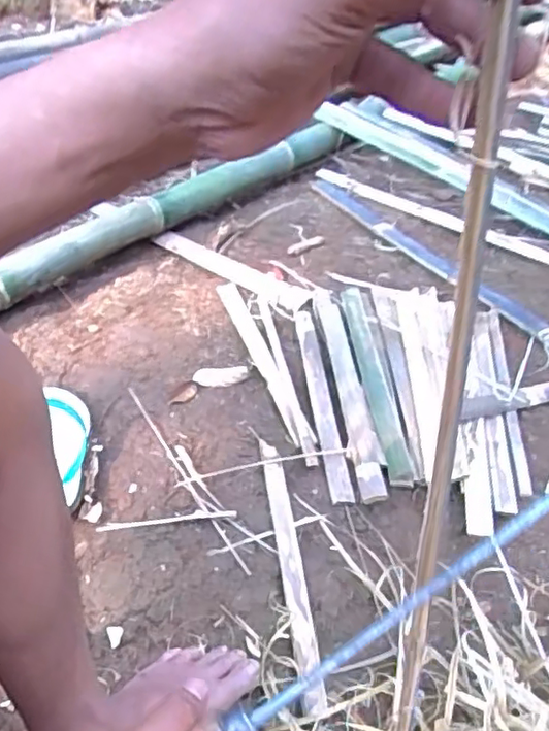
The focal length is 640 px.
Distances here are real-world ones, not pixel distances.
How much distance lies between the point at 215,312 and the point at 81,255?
0.813 feet

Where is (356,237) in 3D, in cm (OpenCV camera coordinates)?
(15.1, -23.7, 133.1)

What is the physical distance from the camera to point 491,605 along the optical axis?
0.76m

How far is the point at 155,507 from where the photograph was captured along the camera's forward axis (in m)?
0.78

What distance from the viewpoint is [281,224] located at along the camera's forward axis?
4.433ft

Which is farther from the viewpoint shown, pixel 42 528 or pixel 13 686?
pixel 13 686

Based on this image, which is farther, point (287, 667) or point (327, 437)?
point (327, 437)

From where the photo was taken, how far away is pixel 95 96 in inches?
9.08

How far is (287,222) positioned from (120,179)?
1116mm

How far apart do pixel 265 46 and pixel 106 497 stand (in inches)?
26.28

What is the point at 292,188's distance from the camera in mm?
1512

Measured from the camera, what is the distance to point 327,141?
5.165 feet

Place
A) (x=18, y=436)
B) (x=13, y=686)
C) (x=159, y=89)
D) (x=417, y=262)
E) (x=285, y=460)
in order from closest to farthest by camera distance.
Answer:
1. (x=159, y=89)
2. (x=18, y=436)
3. (x=13, y=686)
4. (x=285, y=460)
5. (x=417, y=262)

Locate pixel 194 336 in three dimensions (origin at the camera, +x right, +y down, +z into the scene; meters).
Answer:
(-0.137, -0.044, 1.085)

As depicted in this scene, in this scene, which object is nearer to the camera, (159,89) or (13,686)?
(159,89)

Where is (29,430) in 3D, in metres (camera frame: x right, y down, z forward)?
(-0.134, 0.035, 0.336)

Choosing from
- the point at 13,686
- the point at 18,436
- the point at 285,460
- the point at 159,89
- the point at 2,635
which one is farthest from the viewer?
the point at 285,460

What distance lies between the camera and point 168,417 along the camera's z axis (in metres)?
0.92

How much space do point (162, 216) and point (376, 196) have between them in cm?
49.6

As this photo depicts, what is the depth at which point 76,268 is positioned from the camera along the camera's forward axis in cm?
111.3

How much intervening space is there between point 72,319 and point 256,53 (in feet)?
3.08

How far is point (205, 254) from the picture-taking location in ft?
4.12

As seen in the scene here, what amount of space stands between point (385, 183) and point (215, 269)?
539 millimetres
